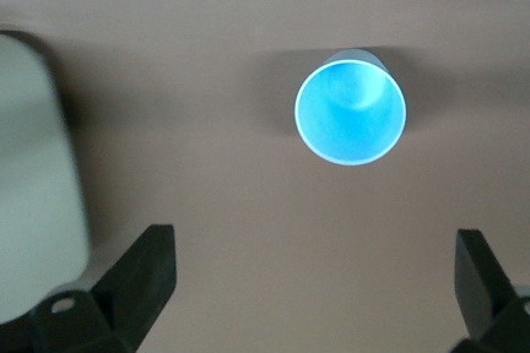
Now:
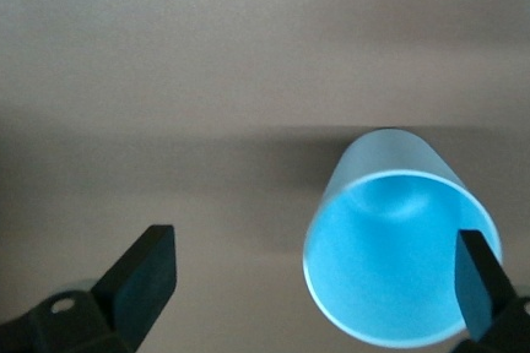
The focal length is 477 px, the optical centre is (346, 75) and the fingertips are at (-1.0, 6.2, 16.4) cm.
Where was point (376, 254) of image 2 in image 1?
[345, 124]
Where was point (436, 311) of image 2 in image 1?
[378, 145]
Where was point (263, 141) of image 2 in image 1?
[271, 61]
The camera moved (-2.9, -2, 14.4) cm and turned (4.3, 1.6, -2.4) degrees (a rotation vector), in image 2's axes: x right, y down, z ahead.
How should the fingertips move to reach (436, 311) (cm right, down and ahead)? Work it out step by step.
Match in image 1: (378, 145)
Lens distortion: small
With the camera's turn undone = (378, 145) rotated by (-4.3, -1.6, 2.4) degrees = (361, 183)
Shift in y = 183 − 311 = -128 px
Pixels from centre = 183 − 75 = 108 px
Depth = (focal length × move down − pixels from centre × move ahead) / shift = (477 × (-2) − 108 × 14.4) / (-128) = (-954 − 1555.2) / (-128) = -2509.2 / (-128) = 19.6 cm
Right of the camera = (x − centre x) × depth / focal length = (436 − 346) × 19.6 / 477 = 3.7 cm
Down from the camera = (y − centre y) × depth / focal length = (311 − 75) × 19.6 / 477 = 9.7 cm
From the fingertips = (right, down, depth) − fingertips = (3.7, 9.7, 19.6) − (-1.0, 6.2, 16.4) = (4.7, 3.5, 3.2) cm
If I closed now, would that point be between the fingertips? no
